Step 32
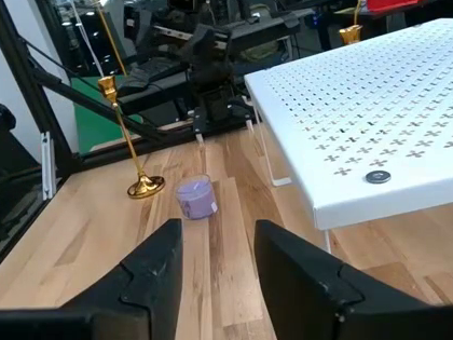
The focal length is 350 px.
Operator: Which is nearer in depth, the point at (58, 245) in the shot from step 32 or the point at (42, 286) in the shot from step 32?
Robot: The point at (42, 286) in the shot from step 32 is closest.
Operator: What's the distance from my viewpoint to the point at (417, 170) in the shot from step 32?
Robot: The camera is 15.4 centimeters from the point at (417, 170) in the shot from step 32.
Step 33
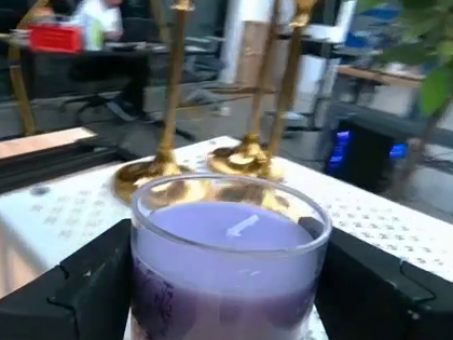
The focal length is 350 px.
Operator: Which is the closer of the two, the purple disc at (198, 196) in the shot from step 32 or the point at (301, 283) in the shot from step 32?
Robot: The point at (301, 283) in the shot from step 32 is the nearer one.
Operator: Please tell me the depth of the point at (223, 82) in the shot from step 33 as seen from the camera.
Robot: Its depth is about 493.9 centimeters.
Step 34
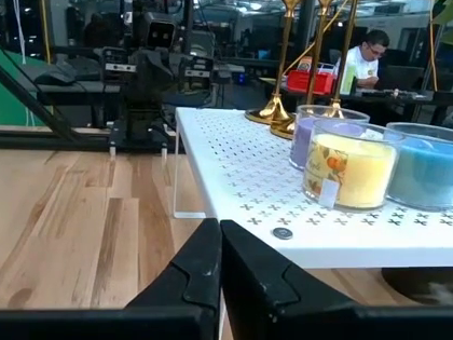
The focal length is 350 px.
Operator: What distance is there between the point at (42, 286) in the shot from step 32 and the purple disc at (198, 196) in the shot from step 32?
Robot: Around 22.4 centimeters.
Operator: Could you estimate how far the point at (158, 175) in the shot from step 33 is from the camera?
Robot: Estimated at 22.6 centimeters.
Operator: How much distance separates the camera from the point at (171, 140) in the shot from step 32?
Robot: I'd estimate 76.5 centimeters.
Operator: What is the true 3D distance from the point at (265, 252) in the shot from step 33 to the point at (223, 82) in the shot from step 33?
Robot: Just about 502.0 centimeters.
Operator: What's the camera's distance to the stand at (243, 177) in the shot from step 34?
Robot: It's 24.1 centimeters away.
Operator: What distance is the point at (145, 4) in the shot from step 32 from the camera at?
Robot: Its depth is about 54.5 centimeters.
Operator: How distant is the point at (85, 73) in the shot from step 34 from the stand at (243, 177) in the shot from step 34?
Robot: Roughly 107.3 centimeters in a straight line.
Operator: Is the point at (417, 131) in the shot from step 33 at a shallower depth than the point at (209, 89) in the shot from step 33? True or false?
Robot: true
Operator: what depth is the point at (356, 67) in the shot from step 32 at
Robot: 32.7 centimeters or so.
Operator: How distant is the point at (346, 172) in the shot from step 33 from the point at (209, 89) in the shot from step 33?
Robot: It's about 234.9 centimeters.
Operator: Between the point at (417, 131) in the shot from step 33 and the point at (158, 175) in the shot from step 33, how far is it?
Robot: approx 282.9 centimeters
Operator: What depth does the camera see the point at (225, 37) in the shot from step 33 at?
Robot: It's 485.7 centimeters away.
